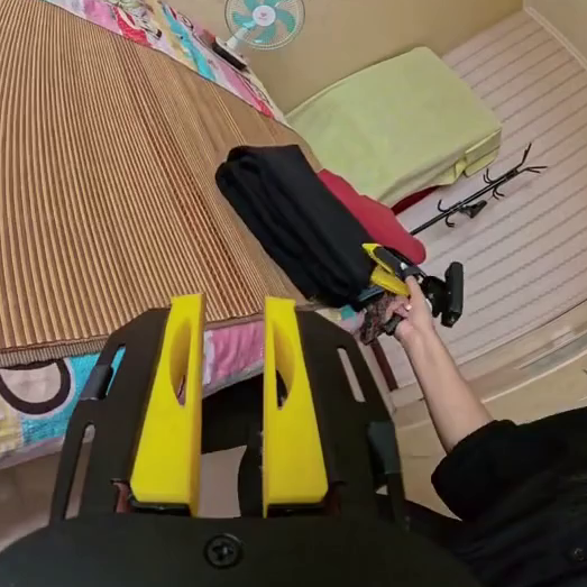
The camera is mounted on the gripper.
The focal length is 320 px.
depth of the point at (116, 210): 0.348 meters
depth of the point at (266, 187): 0.566 meters
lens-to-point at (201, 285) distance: 0.412 meters
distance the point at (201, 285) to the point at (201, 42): 1.320 meters
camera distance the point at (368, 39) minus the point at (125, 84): 1.216 meters
